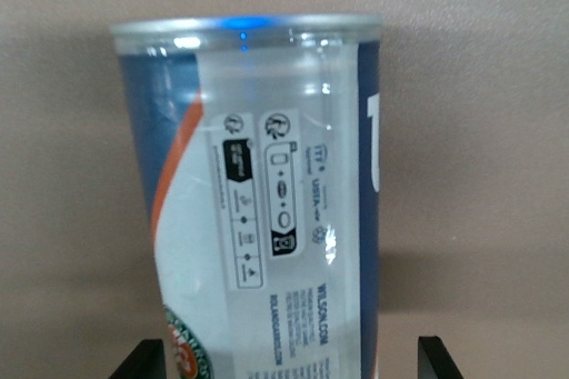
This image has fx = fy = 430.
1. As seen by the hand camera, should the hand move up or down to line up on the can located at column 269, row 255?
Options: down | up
up
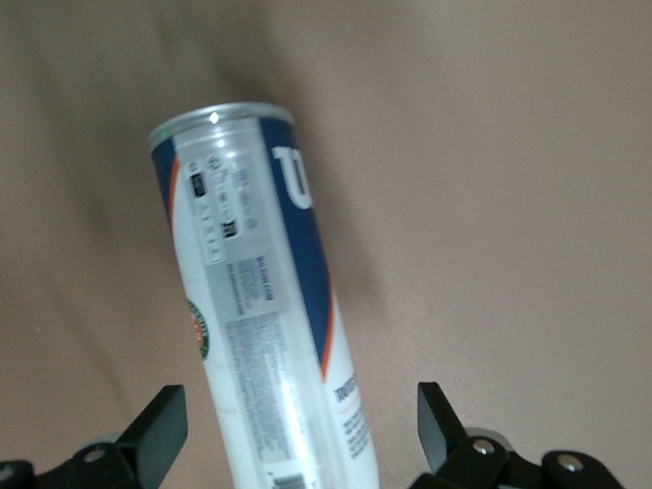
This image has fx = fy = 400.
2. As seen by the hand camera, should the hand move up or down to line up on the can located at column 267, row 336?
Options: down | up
up
